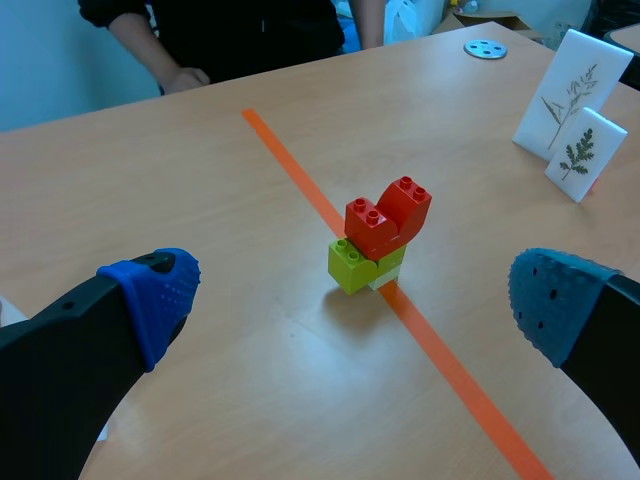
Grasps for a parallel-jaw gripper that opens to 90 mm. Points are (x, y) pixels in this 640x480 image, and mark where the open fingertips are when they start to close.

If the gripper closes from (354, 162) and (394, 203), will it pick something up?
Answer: No

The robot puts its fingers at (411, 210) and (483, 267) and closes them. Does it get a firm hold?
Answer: No

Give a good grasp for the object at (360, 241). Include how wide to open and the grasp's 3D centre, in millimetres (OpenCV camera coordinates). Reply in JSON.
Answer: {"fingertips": [[336, 232], [434, 216]], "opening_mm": 86, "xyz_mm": [52, -19, 324]}

